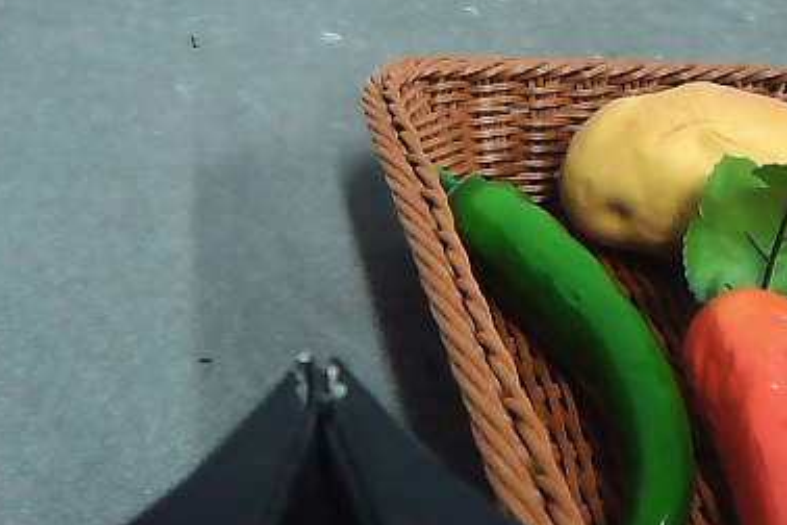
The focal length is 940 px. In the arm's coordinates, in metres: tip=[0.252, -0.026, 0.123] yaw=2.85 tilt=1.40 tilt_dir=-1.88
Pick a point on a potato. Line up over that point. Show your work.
Potato: at (690, 159)
Going straight down, the gripper lands: below the picture
Error right in the picture ≈ 0.127 m
Error up in the picture ≈ 0.174 m
Picture right, in the arm's axes = (cos(yaw), sin(yaw)) = (cos(2.85), sin(2.85)) = (-0.958, 0.287)
Picture up, in the arm's axes = (-sin(yaw), cos(yaw)) = (-0.287, -0.958)
Move = error right · picture right + error up · picture up = 0.127 · (-0.958, 0.287) + 0.174 · (-0.287, -0.958) = (-0.172, -0.130) m
Target = tip + move = (0.252, -0.026) + (-0.172, -0.130) = (0.080, -0.156) m
Distance to move = √((-0.172)² + (-0.130)²) = 0.216 m
Already lined up (within 0.02 m)? 0.216 ≥ 0.02, so no
